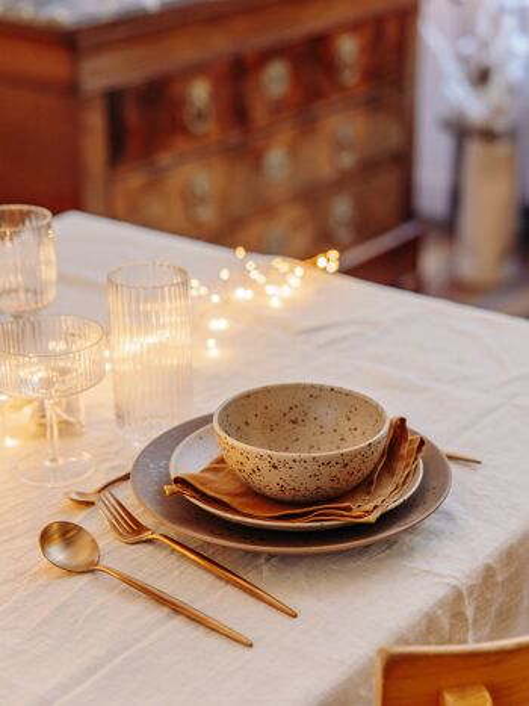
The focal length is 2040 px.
> Report the depth value at the ribbed glass tumbler at (150, 348). (Unit: feet) Number only.
6.0
> Find the distance between the gold fork at (148, 534) and the camera. (Unit: feet) Number only.
5.4
> If I'm looking through this camera, how far away is the gold spoon at (86, 558)? (Unit: feet) Number only.
5.3
> Depth of the crumpled tan napkin at (337, 508) from the viewer? (Unit: feet) Number only.
5.3
> What's the z-distance of the beige charger plate at (269, 538) from the camera? (Unit: feet) Number only.
5.3
